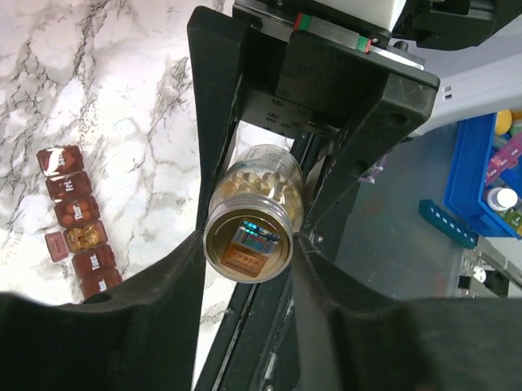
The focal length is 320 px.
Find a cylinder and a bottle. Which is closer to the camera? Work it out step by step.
Cylinder: at (256, 211), depth ≈ 13.3 cm
Bottle: at (501, 199), depth ≈ 65.6 cm
Compare the depths: 13.3 < 65.6
Closer to the camera: cylinder
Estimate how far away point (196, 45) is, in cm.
12.1
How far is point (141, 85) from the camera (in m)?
0.409
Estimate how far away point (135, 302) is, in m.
0.071
